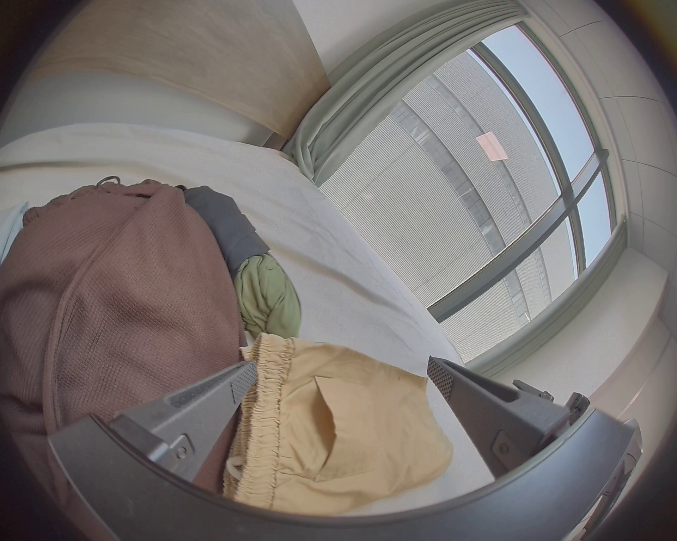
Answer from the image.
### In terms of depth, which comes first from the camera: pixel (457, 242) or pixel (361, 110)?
Looking at pixel (457, 242) and pixel (361, 110), what sits nearer the lens is pixel (361, 110).

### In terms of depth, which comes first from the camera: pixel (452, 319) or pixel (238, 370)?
Looking at pixel (452, 319) and pixel (238, 370), what sits nearer the lens is pixel (238, 370).

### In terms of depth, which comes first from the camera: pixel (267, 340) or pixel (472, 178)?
Looking at pixel (267, 340) and pixel (472, 178), what sits nearer the lens is pixel (267, 340).

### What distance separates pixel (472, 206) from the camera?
From the lens, pixel (472, 206) is about 1.046 metres away.

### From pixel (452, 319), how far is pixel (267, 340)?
The straight-line distance between pixel (452, 319) and pixel (267, 340) is 1.570 metres.

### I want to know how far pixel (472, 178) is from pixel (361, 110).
As the crow flies, pixel (472, 178) to pixel (361, 110) is 0.830 metres.

